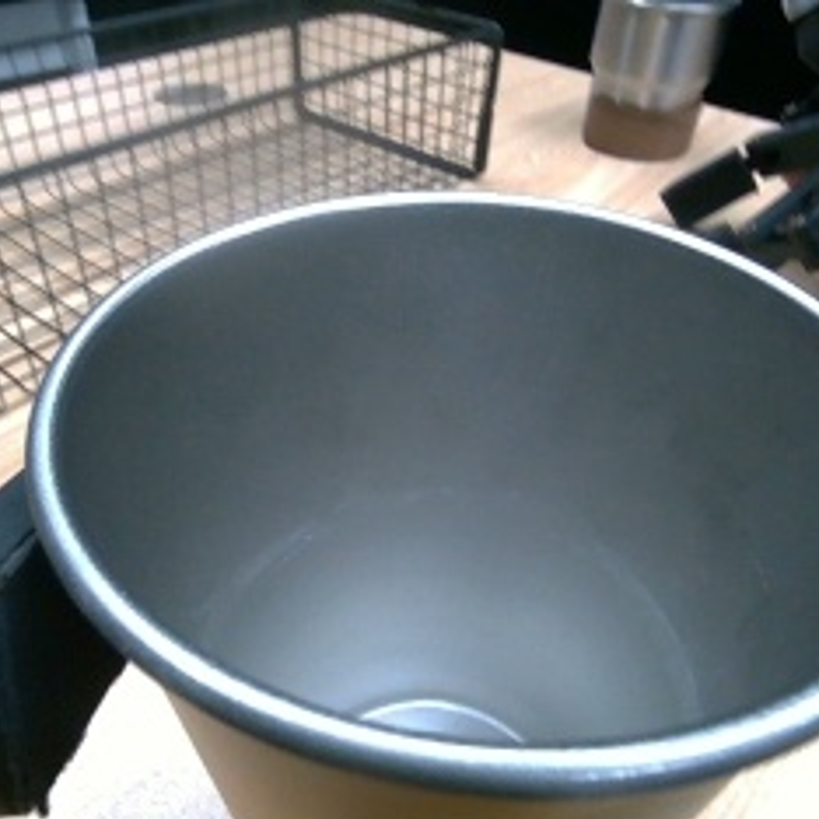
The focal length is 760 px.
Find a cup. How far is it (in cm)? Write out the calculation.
Pixel: (656, 36)
Edge pixels: (594, 71), (705, 82)
Size in pixels = sqrt((705 - 594)^2 + (82 - 71)^2) = 112 px
Actual size: about 6.2 cm
Depth = focal length * actual size / size in pixels = 760 * 6.2 / 112 = 42.1 cm
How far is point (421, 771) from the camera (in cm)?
4.4
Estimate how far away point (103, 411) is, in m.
0.07
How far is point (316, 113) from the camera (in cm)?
47.3
